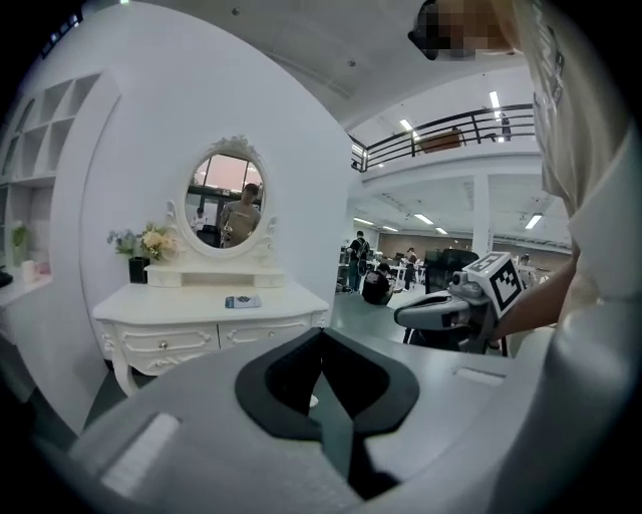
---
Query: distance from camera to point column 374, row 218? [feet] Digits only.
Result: 14.5
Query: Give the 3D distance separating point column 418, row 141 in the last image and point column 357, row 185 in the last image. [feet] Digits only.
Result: 5.8
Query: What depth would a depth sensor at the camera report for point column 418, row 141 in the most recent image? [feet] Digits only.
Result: 7.9
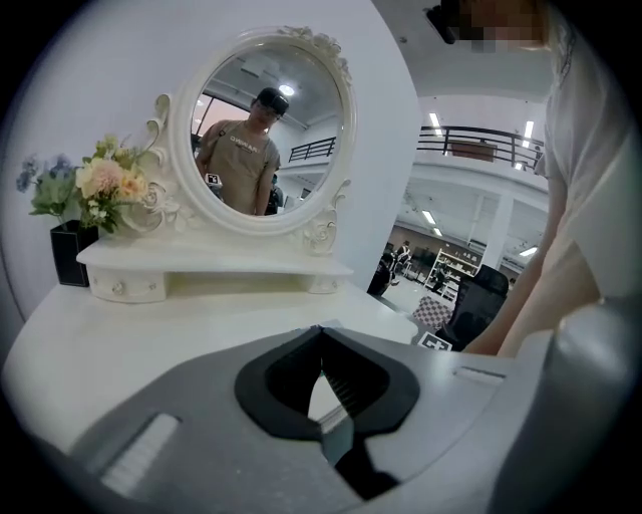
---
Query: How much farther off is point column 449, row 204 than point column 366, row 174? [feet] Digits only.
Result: 8.1
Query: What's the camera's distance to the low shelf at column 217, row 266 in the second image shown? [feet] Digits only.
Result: 0.9
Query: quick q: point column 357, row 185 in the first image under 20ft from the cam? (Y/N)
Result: Y
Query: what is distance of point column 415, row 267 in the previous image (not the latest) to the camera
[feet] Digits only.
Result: 14.3
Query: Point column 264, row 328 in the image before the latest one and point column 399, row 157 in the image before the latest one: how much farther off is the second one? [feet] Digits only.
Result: 7.0
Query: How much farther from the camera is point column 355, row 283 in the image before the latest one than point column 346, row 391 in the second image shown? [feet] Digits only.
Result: 11.5
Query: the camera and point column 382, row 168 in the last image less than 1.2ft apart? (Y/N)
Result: N
